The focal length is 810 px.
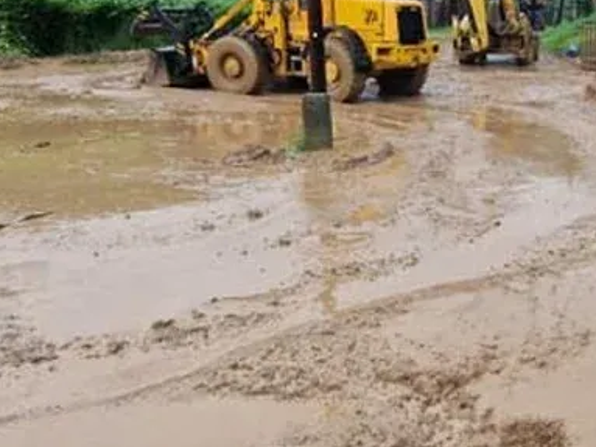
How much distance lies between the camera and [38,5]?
2316cm

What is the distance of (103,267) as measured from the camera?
5455mm

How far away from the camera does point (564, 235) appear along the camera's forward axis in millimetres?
5566

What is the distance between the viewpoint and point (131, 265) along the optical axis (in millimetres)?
5458

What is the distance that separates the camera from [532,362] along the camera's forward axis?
361 cm

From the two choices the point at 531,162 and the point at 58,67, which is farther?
the point at 58,67

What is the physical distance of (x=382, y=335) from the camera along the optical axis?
408 centimetres

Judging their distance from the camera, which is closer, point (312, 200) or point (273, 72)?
point (312, 200)

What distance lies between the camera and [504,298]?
4451 millimetres

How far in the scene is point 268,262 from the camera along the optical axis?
5.38 meters

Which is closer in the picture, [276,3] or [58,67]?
[276,3]

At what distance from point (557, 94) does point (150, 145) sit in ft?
26.8

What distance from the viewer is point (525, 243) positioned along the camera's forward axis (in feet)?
17.9

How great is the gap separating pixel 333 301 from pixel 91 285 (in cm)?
143

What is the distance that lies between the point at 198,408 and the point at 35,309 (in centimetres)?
164

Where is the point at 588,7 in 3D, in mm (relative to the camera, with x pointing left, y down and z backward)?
(-17005, -12768, -44543)

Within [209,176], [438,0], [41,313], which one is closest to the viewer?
[41,313]

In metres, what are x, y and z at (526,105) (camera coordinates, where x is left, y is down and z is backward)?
(-3.92, -2.03, -13.35)

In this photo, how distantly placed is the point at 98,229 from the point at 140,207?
0.64 meters

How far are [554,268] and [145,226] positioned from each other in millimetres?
3040

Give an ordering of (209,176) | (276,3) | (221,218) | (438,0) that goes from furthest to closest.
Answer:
1. (438,0)
2. (276,3)
3. (209,176)
4. (221,218)

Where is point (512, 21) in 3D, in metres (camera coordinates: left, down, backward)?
(-5.52, -5.24, -20.01)

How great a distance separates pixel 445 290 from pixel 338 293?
61 cm
